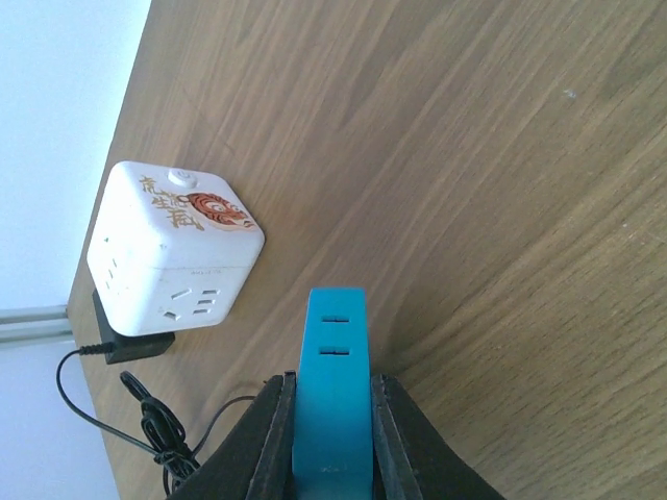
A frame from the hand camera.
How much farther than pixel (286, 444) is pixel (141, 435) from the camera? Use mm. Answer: 216 millimeters.
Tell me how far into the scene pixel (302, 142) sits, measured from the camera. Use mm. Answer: 175 millimeters.
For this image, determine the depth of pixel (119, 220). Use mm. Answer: 167 millimeters.
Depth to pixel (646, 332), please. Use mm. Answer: 94 millimeters.
